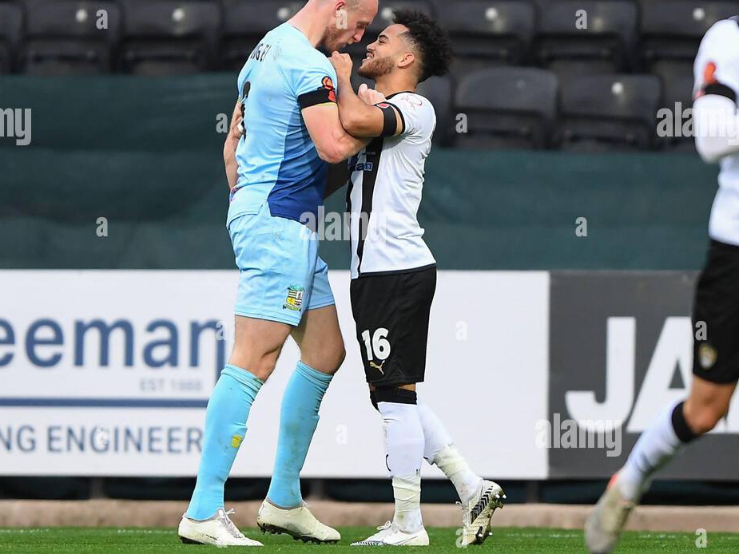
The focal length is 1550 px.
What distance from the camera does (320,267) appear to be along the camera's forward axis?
6.23 metres

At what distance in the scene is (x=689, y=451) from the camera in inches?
333

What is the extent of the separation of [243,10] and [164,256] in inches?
123

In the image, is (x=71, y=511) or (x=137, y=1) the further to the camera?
(x=137, y=1)

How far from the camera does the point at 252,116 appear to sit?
6086 mm

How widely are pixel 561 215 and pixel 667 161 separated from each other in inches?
26.7

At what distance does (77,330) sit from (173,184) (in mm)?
1054

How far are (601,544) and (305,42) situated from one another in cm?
225

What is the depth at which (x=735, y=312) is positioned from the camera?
4.75 m

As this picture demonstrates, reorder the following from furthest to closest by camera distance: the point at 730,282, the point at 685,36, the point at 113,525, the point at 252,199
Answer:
1. the point at 685,36
2. the point at 113,525
3. the point at 252,199
4. the point at 730,282

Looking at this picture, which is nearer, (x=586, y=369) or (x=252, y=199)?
(x=252, y=199)

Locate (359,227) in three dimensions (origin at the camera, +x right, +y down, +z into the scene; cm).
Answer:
(-4, -20, 622)

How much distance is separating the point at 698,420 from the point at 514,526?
363 centimetres

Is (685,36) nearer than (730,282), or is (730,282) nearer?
(730,282)

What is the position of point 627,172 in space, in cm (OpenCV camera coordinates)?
(147, -60, 883)

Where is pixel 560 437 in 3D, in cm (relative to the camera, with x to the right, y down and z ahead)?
(104, 87, 848)

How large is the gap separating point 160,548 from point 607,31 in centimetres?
657

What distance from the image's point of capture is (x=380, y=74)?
20.8 feet

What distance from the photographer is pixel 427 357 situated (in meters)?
8.66

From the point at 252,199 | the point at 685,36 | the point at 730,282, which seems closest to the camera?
the point at 730,282

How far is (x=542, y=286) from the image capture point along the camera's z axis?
8.57 metres

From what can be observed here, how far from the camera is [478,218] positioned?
29.0 feet

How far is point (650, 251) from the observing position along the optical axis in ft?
28.5
